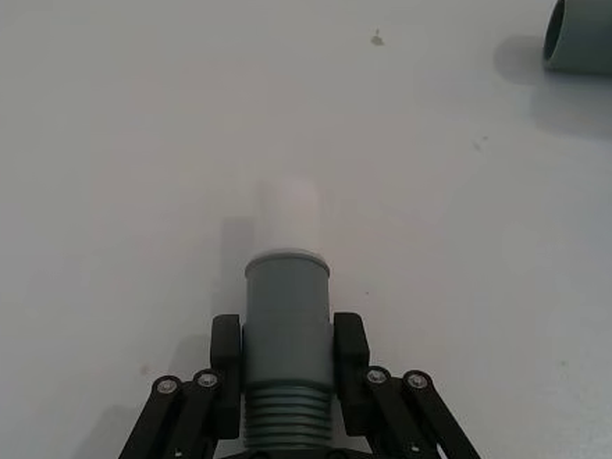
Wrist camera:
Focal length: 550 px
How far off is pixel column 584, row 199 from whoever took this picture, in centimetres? In this image, the depth of pixel column 584, row 199 is roughly 20.0 centimetres.
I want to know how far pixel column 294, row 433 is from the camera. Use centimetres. The distance from the camera to pixel column 294, row 433 is 13.4 centimetres.
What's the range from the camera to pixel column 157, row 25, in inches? From the lens, pixel column 157, row 25 is about 8.8 inches away.
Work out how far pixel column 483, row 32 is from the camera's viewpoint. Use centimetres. From the viewpoint of this photo, pixel column 483, row 32 is 24.3 centimetres away.
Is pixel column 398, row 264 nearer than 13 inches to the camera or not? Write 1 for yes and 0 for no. 1
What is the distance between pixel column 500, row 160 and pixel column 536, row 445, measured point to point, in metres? The distance separating pixel column 500, row 160 and pixel column 536, row 445 is roughly 0.100 metres.
